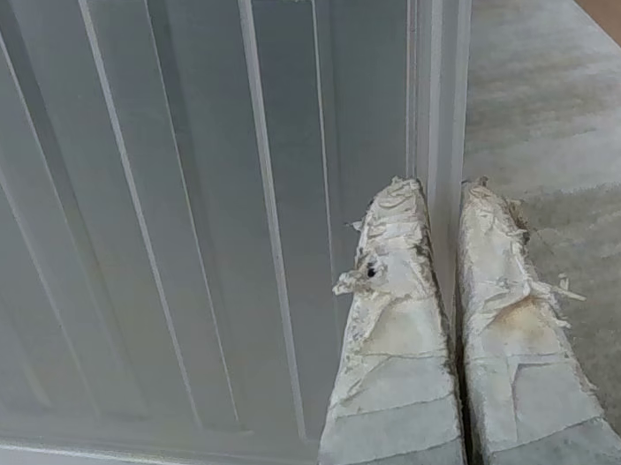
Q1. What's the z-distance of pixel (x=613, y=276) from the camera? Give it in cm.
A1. 84.1 centimetres

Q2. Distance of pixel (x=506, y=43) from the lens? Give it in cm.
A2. 134.5 centimetres

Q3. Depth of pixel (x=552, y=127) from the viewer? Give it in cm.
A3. 110.7 centimetres

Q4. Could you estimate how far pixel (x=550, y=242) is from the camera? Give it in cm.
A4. 91.0 centimetres

